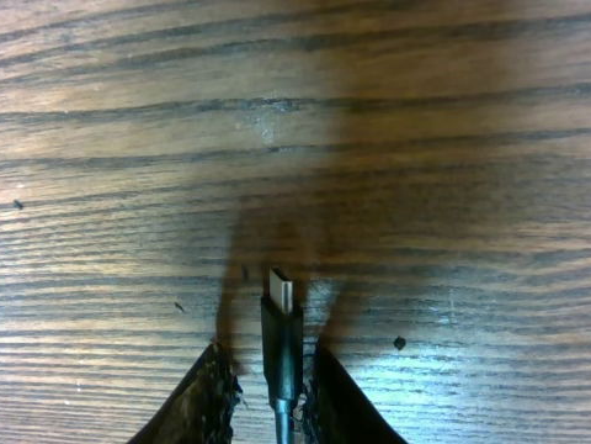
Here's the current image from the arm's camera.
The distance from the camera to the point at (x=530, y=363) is eighty-nine millimetres.
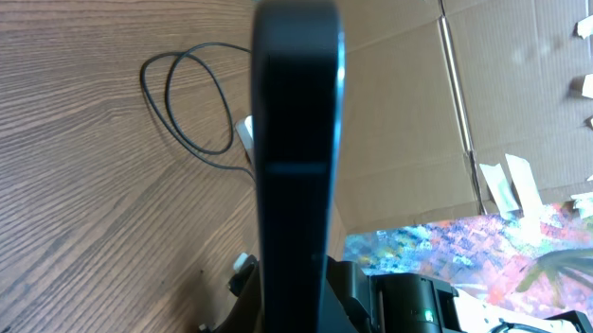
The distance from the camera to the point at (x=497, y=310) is three hundred forty-nine millimetres.
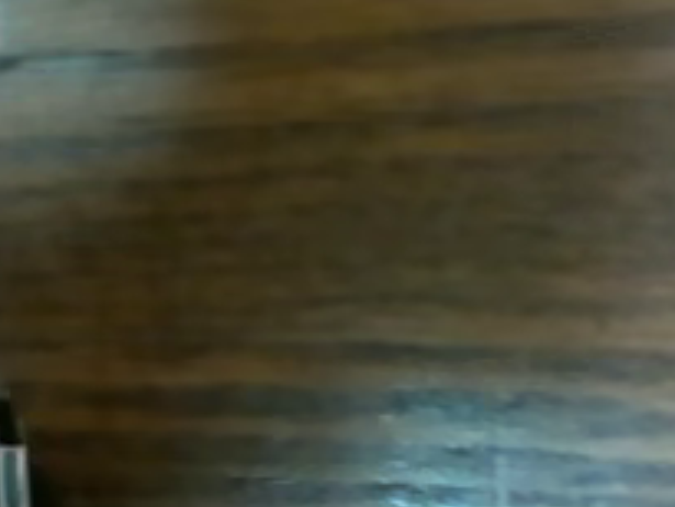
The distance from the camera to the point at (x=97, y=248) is seventy-five millimetres.
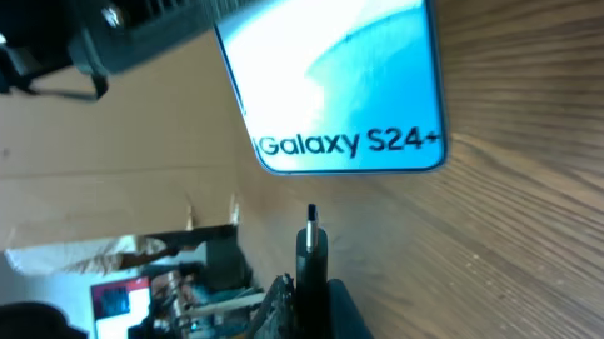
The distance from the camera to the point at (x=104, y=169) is eight hundred seventy-one millimetres.
